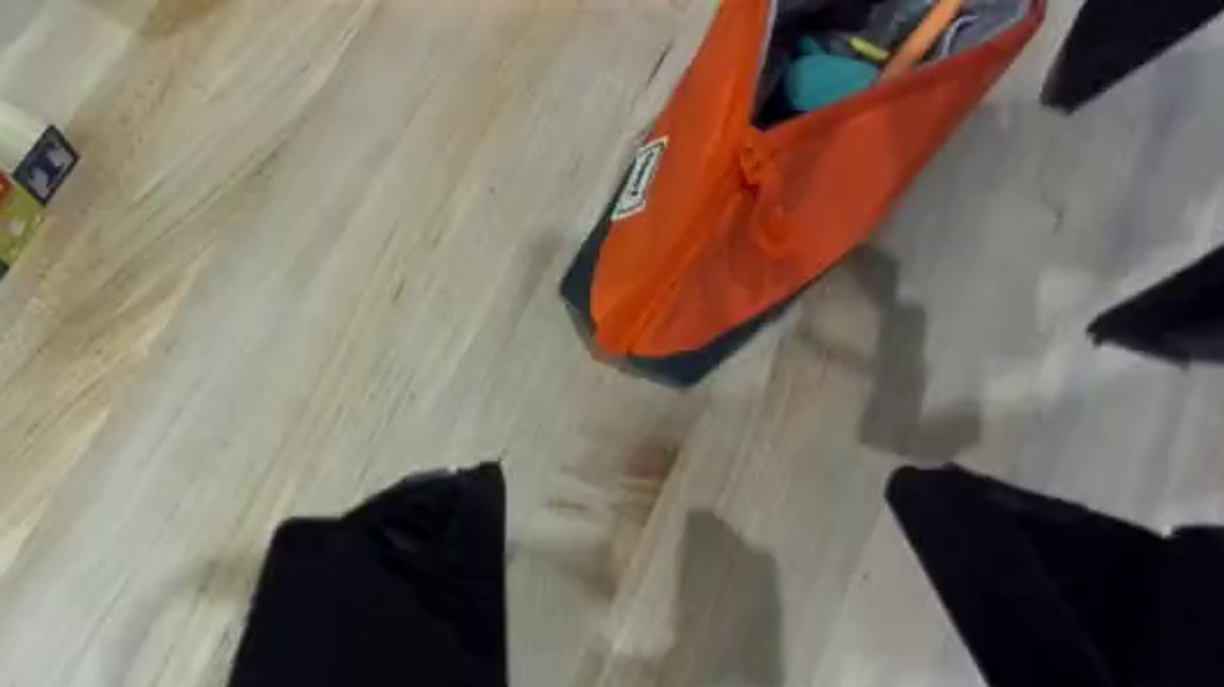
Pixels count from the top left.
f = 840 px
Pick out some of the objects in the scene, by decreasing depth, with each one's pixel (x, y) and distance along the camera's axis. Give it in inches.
1. teal object: [817, 79], 15.0 in
2. wooden letter block: [47, 164], 14.5 in
3. orange pouch: [718, 220], 12.1 in

